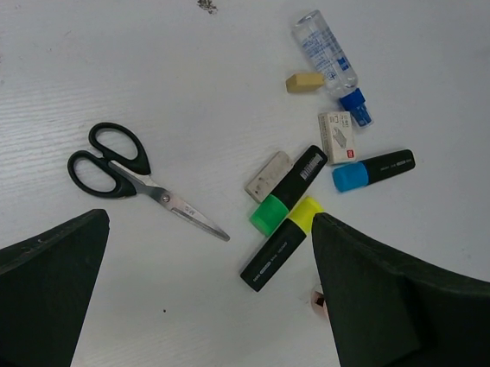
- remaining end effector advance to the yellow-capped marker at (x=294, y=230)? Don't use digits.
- nine centimetres
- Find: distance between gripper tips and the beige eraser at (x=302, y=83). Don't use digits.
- twenty-three centimetres
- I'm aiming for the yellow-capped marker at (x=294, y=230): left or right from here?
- right
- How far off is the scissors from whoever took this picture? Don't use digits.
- twenty-nine centimetres
